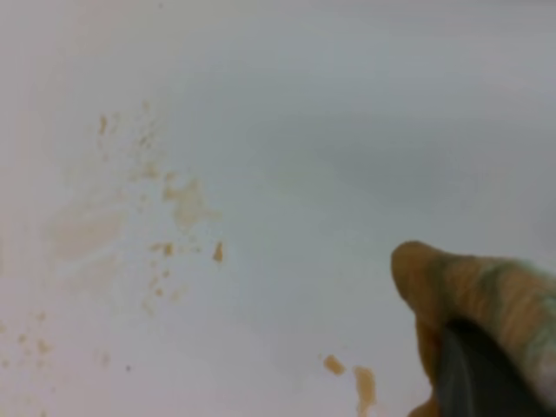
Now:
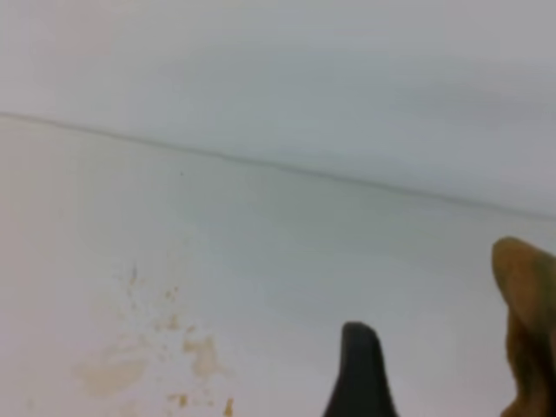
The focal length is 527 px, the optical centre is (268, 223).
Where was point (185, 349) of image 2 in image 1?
[166, 197]
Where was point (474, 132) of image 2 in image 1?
out of view
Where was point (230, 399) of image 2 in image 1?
[219, 243]
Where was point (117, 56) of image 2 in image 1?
out of view
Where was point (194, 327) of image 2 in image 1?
[174, 173]
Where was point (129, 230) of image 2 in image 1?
[93, 74]
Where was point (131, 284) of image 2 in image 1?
[101, 133]
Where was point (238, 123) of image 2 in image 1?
out of view
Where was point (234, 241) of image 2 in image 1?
[212, 75]
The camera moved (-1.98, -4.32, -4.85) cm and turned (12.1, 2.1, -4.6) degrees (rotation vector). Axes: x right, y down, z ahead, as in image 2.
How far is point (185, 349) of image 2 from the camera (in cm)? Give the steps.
In image 1: (166, 197)
Lens distortion: small
Without the rotation = (166, 197) rotated by (-12.1, -2.1, 4.6) degrees = (143, 300)
Parallax in y = 300 - 349 = -49 px
Pixels from centre = 300 - 223 = 77 px
Depth = (focal length · move down - pixels from centre · move ahead) / parallax = (527 · (-4.32) - 77 · (-4.85)) / (-49) = (-2276.64 - (-373.45)) / (-49) = -1903.19 / (-49) = 38.8 cm
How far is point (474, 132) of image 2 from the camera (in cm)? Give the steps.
In image 1: out of view, so can't triangulate
Estimated depth ≈ 43.0 cm
